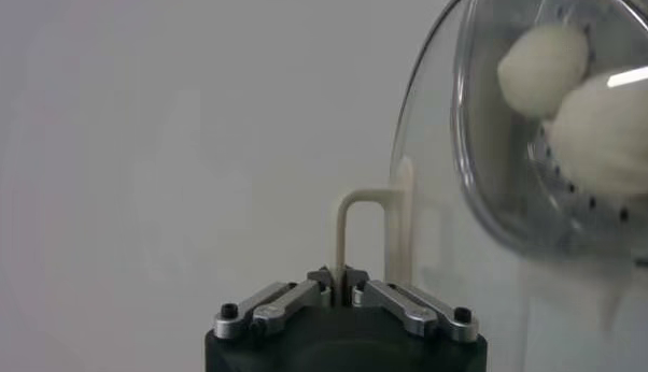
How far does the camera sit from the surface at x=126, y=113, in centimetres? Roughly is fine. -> 53
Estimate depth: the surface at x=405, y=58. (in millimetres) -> 521
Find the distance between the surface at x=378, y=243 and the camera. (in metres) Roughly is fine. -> 0.54
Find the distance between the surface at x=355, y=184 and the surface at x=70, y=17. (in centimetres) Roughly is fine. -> 49
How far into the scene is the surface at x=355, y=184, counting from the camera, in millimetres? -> 536
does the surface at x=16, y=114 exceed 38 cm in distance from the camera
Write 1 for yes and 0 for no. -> 1
